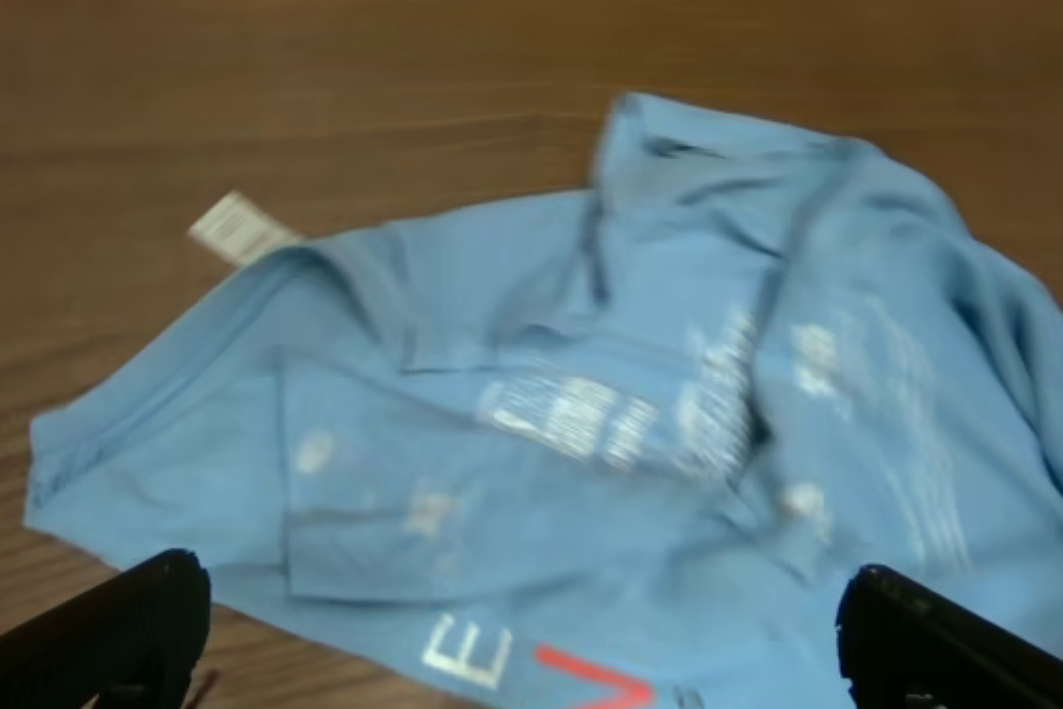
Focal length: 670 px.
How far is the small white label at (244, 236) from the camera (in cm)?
32.9
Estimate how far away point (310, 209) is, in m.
0.33
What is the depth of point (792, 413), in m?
0.37
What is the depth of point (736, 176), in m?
0.40
